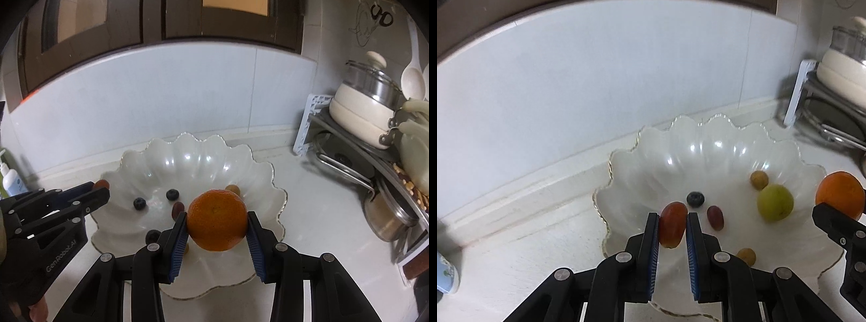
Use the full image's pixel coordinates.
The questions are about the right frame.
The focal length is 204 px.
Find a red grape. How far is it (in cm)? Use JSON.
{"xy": [716, 217], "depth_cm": 23.3}
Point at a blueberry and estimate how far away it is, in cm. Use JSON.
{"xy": [695, 198], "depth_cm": 25.3}
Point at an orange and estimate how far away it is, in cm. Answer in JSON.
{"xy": [839, 193], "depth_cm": 10.6}
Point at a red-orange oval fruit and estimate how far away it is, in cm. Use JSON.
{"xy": [673, 228], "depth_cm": 11.2}
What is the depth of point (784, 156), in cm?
27.0
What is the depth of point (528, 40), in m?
0.136
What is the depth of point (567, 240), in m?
0.226
